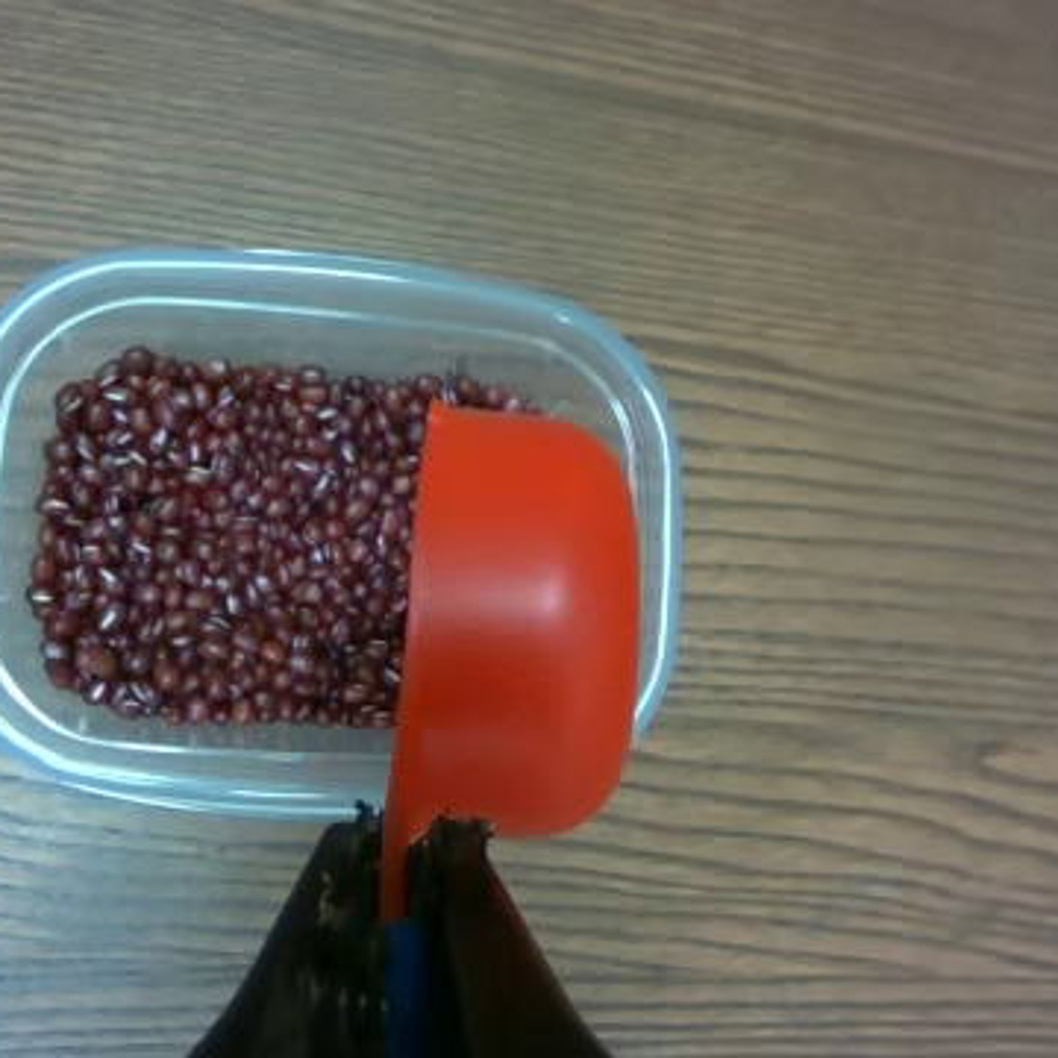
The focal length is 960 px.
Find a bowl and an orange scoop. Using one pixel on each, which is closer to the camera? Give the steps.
Bowl: at (251, 307), depth: about 21.5 cm
Orange scoop: at (521, 680), depth: about 11.3 cm
Compare the depths: 11.3 < 21.5
Closer to the camera: orange scoop
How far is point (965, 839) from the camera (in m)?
0.30
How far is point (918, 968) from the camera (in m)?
0.29
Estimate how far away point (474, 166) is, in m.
0.30
